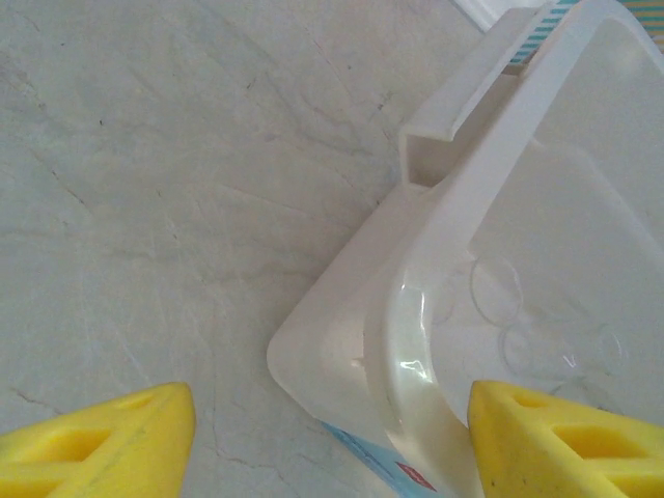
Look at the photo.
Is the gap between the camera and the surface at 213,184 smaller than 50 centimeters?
yes
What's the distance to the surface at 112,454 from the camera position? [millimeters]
about 61 millimeters
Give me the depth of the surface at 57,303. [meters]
about 0.207 meters
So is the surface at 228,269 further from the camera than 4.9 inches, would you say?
yes
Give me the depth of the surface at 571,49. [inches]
about 6.5 inches
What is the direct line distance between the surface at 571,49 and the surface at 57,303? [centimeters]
about 26.5 centimeters
